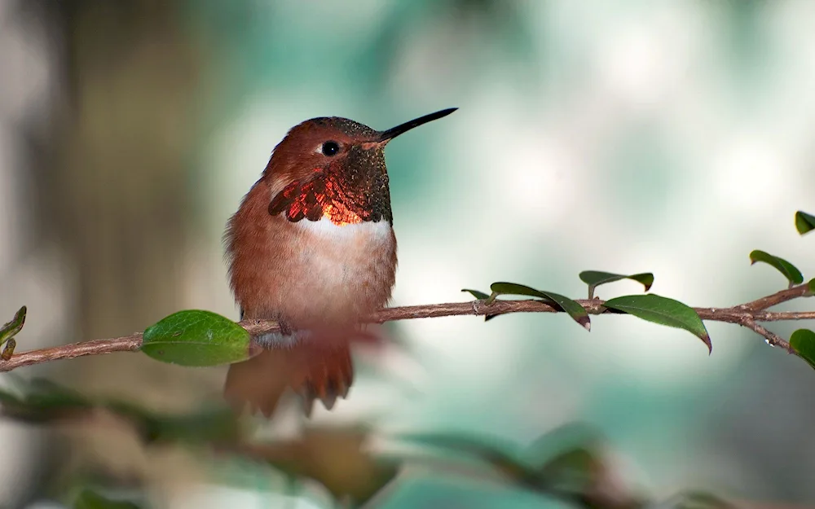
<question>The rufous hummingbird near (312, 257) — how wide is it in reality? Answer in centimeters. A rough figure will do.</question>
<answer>Looks like 4 cm.</answer>
